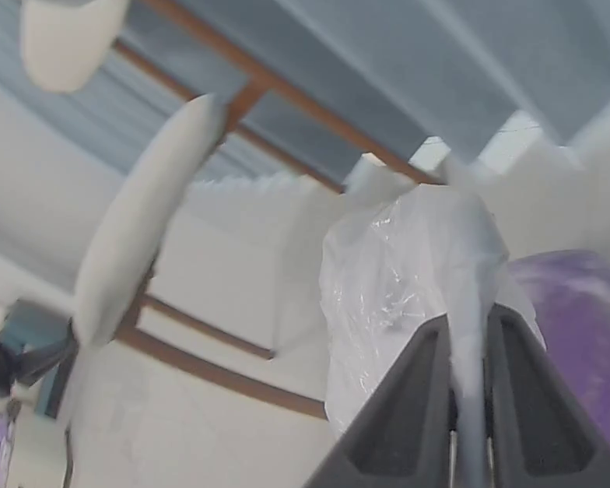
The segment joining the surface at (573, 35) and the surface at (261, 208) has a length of one hundred nine centimetres.
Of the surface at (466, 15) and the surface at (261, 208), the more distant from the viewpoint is the surface at (261, 208).
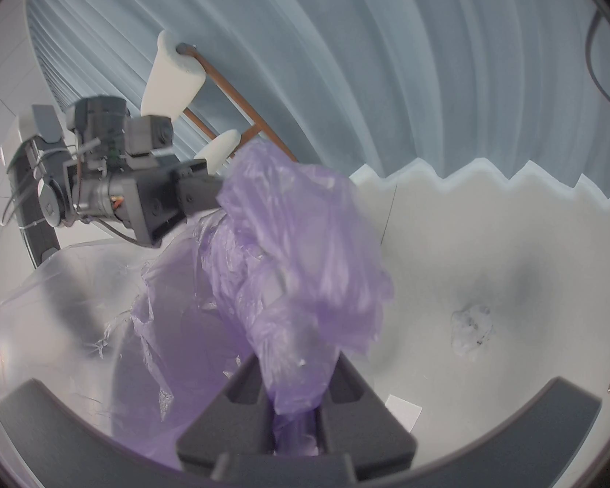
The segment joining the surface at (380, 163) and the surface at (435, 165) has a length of eighteen centimetres.
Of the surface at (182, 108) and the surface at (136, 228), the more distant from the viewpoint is the surface at (182, 108).
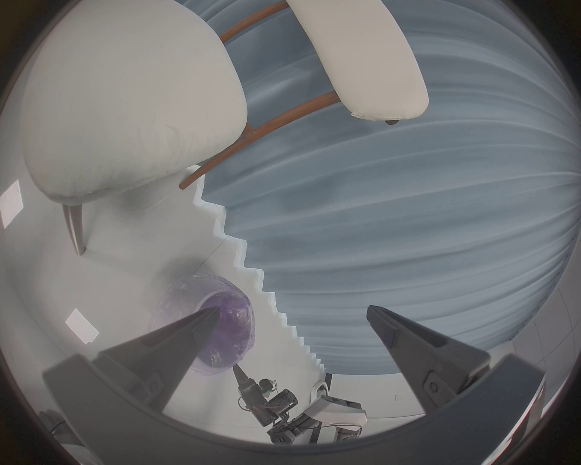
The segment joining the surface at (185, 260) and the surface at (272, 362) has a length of eighty-three centimetres.
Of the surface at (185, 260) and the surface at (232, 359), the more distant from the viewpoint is the surface at (185, 260).
